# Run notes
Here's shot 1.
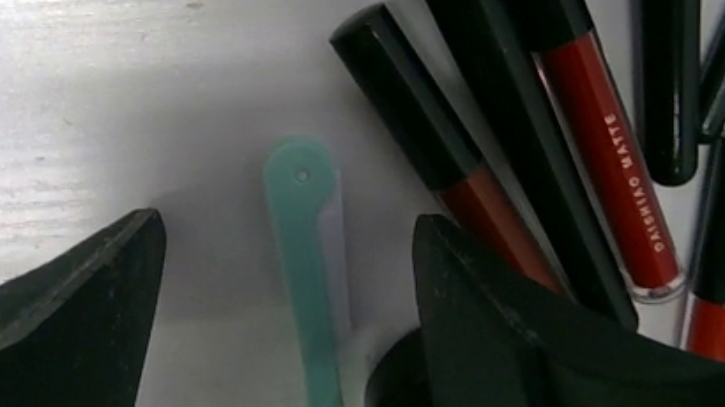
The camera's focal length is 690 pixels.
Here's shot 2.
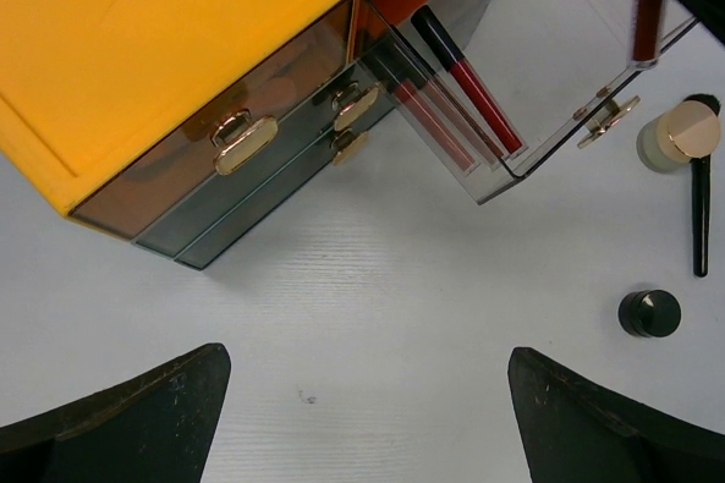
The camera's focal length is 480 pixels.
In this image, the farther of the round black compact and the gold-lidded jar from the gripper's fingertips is the gold-lidded jar.
